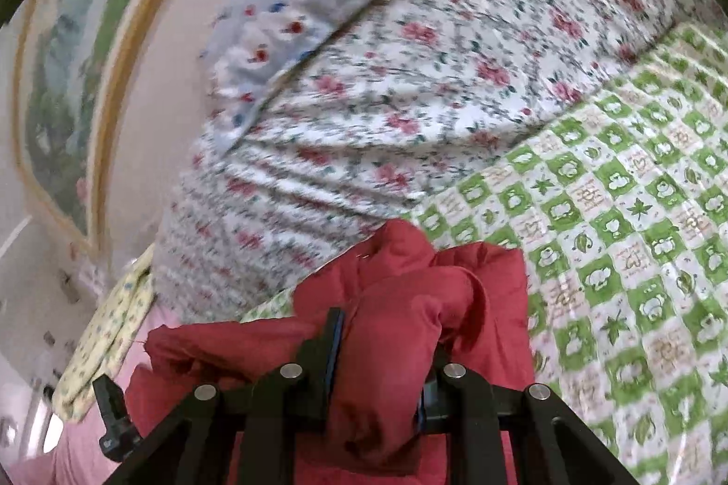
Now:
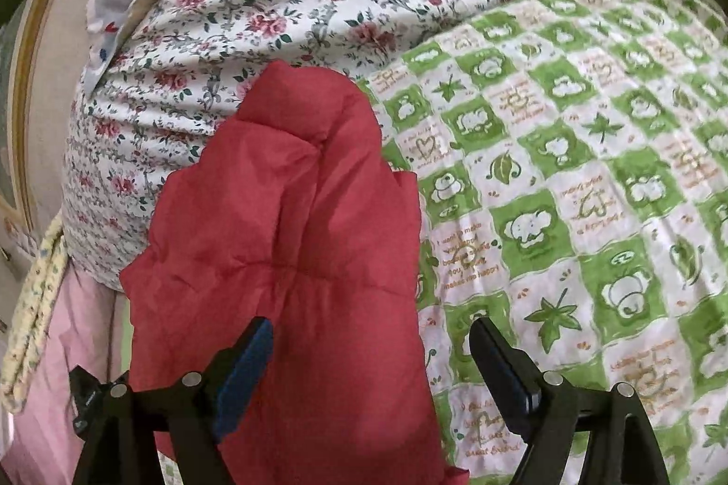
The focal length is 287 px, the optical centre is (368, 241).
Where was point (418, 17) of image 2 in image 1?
[516, 125]
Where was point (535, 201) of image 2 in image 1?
[601, 262]
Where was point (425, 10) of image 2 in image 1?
[520, 119]
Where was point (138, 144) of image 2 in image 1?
[273, 207]
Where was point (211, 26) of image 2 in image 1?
[351, 116]
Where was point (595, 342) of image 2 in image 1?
[637, 335]
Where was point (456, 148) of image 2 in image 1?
[552, 229]
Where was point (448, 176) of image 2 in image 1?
[548, 249]
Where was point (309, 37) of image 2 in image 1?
[440, 139]
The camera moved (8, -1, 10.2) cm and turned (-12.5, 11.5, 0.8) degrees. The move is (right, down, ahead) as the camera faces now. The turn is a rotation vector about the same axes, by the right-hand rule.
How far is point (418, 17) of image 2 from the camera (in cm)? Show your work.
Same point in image 1: (516, 125)
Lens distortion: too large to triangulate
Depth ~ 21.3 cm
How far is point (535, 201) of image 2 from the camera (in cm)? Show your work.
Same point in image 1: (601, 262)
Lens distortion: too large to triangulate
Depth ~ 14.1 cm
